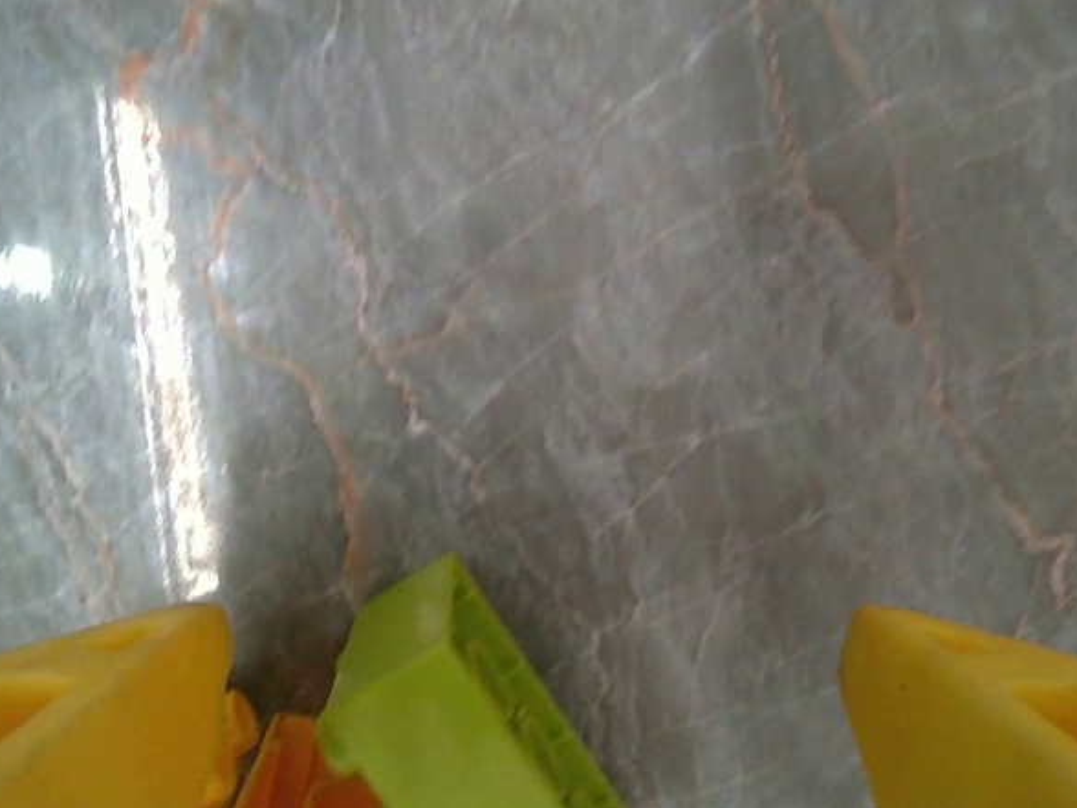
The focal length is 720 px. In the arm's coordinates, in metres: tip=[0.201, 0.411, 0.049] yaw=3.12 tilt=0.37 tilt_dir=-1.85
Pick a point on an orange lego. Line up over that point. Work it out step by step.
Orange lego: at (282, 775)
Going straight down, the gripper lands at: (521, 554)
Error right in the picture ≈ -0.039 m
Error up in the picture ≈ -0.032 m
Picture right, in the arm's axes = (cos(yaw), sin(yaw)) = (cos(3.12), sin(3.12)) = (-1.000, 0.022)
Picture up, in the arm's axes = (-sin(yaw), cos(yaw)) = (-0.022, -1.000)
Move = error right × picture right + error up × picture up = -0.039 × (-1.000, 0.022) + (-0.032) × (-0.022, -1.000) = (0.040, 0.031) m
Target = tip + move = (0.201, 0.411) + (0.040, 0.031) = (0.241, 0.442) m
Distance to move = √(0.040² + 0.031²) = 0.051 m
Lined up to begin with (within 0.02 m)? 0.051 ≥ 0.02, so no
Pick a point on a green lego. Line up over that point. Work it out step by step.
Green lego: at (447, 706)
Going straight down, the gripper lands at: (521, 554)
Error right in the picture ≈ -0.012 m
Error up in the picture ≈ -0.008 m
Picture right, in the arm's axes = (cos(yaw), sin(yaw)) = (cos(3.12), sin(3.12)) = (-1.000, 0.022)
Picture up, in the arm's axes = (-sin(yaw), cos(yaw)) = (-0.022, -1.000)
Move = error right × picture right + error up × picture up = -0.012 × (-1.000, 0.022) + (-0.008) × (-0.022, -1.000) = (0.012, 0.008) m
Target = tip + move = (0.201, 0.411) + (0.012, 0.008) = (0.213, 0.419) m
Distance to move = √(0.012² + 0.008²) = 0.014 m
Lined up to begin with (within 0.02 m)? 0.014 < 0.02, so yes
